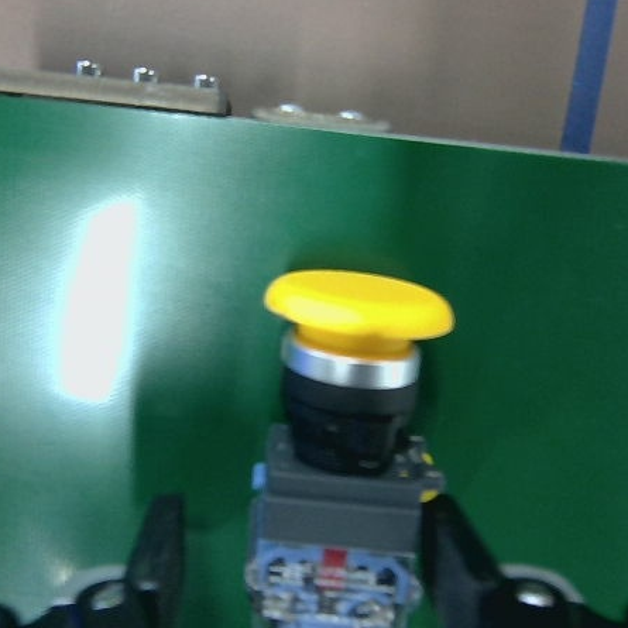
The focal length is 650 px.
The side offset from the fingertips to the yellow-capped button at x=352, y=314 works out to 0.007 meters to the right.
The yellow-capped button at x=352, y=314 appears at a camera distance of 0.139 meters.
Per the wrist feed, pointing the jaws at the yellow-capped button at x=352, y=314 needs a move up.
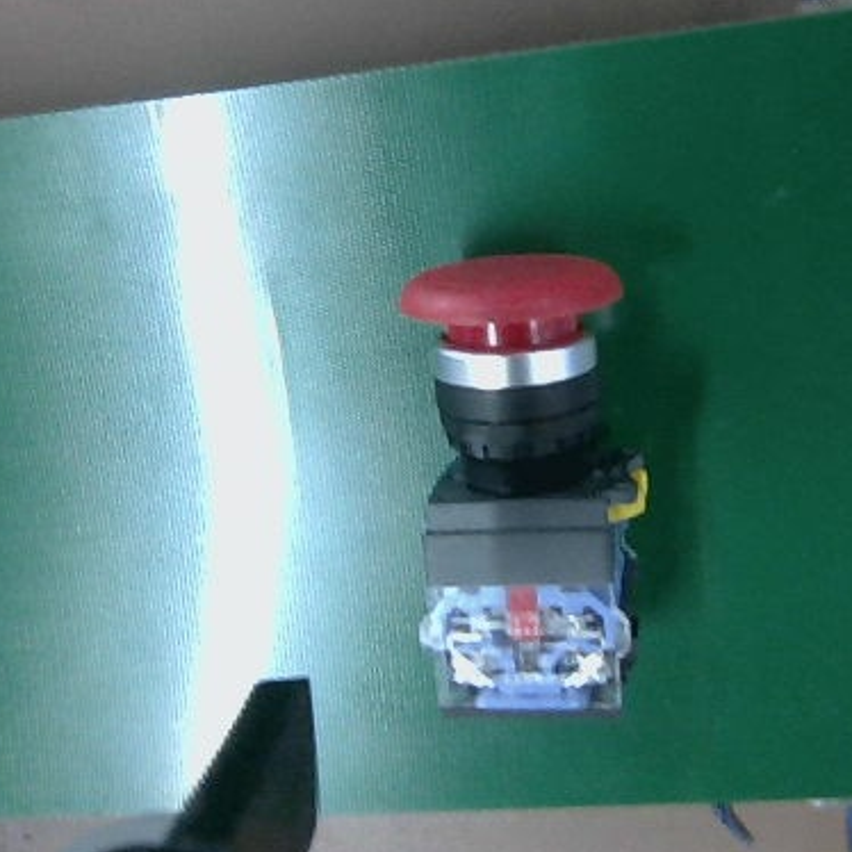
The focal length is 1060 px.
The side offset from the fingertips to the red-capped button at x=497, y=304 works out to 0.021 meters to the left.
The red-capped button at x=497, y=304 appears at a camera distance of 0.176 meters.
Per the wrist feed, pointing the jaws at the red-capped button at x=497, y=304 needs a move up.
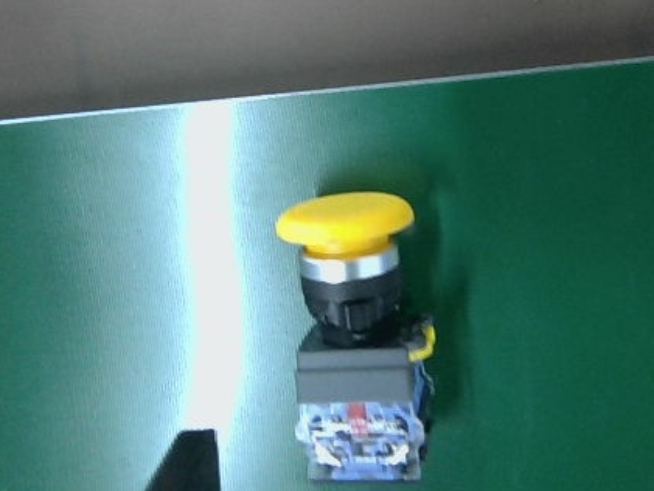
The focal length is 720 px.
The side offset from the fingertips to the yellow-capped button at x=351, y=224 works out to 0.020 meters to the left.
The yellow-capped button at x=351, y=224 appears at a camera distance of 0.203 meters.
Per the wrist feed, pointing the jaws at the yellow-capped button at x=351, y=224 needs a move up.
